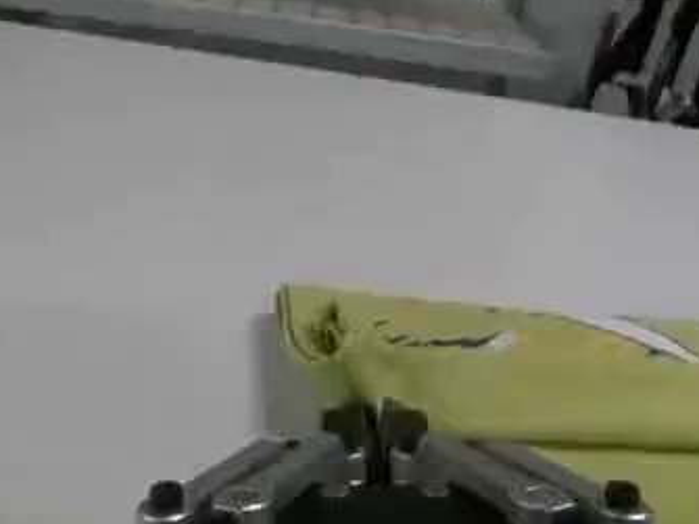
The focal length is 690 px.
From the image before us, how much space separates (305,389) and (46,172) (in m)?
0.18

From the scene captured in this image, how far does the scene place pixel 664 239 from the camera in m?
0.33

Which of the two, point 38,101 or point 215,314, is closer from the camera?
point 215,314

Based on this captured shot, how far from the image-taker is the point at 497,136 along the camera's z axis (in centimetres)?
41.3

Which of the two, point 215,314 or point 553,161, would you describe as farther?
point 553,161

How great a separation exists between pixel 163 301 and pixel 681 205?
266 mm

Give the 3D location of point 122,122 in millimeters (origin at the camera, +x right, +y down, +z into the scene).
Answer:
(-125, -77, 374)

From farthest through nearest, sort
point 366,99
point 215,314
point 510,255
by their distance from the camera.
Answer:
1. point 366,99
2. point 510,255
3. point 215,314

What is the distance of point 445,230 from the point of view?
31.1 cm

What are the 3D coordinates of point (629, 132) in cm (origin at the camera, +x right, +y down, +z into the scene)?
(17.8, -8.3, 44.3)

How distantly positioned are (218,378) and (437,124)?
25.5 centimetres

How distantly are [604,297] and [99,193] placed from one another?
0.22m

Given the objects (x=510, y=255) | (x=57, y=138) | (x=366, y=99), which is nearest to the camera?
(x=510, y=255)

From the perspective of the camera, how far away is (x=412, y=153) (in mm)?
379

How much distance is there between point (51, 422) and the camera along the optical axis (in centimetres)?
19.2

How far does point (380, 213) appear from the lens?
318 mm

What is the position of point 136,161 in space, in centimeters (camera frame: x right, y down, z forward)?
(-10.5, -4.9, 33.5)

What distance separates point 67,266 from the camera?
25.7cm

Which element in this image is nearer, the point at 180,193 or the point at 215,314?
the point at 215,314

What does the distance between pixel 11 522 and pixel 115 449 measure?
0.03 meters

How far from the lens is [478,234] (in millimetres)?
310

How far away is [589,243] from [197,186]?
0.18 meters

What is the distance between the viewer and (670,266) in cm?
30.5
